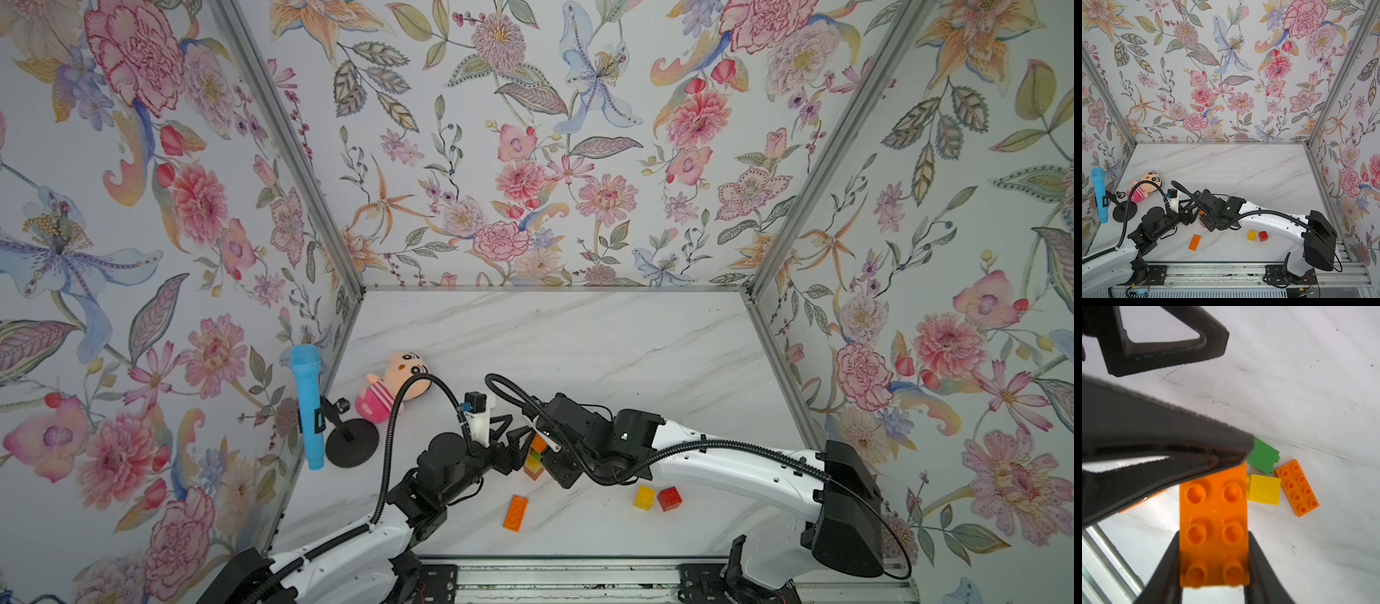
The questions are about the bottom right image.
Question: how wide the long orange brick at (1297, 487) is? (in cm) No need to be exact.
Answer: Roughly 3 cm.

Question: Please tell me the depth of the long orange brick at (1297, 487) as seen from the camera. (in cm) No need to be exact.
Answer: Roughly 22 cm.

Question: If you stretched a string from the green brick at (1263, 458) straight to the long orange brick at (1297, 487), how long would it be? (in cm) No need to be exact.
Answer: Roughly 6 cm.

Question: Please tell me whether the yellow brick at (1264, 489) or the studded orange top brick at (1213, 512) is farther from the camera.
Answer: The yellow brick.

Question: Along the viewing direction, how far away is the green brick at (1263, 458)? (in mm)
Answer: Roughly 213 mm.

